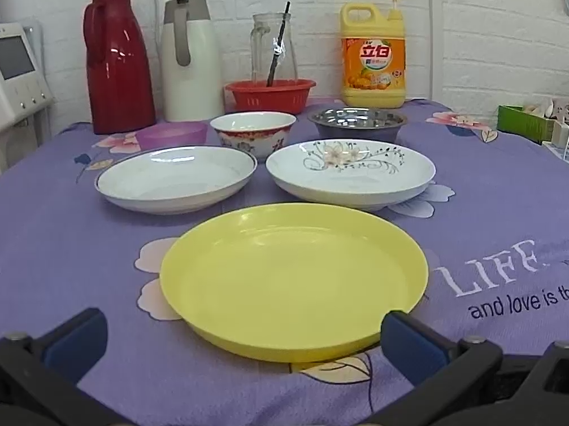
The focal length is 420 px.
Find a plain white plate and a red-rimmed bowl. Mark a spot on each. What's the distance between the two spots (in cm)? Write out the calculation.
Plain white plate: pixel (177, 179), depth ≈ 48.1 cm
Red-rimmed bowl: pixel (253, 132), depth ≈ 50.2 cm
Difference across the image ≈ 10.5 cm
Depth difference = 50.2 − 48.1 = 2.1 cm
Straight-line distance = √(difference across the image² + depth difference²) = √(10.5² + 2.1²) = 10.7 cm
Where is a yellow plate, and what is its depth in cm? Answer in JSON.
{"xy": [292, 279], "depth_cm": 29.4}
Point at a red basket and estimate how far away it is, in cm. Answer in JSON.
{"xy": [270, 93], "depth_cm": 78.1}
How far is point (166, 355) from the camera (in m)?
0.230
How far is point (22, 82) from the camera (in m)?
0.781
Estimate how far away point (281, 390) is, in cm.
18.7
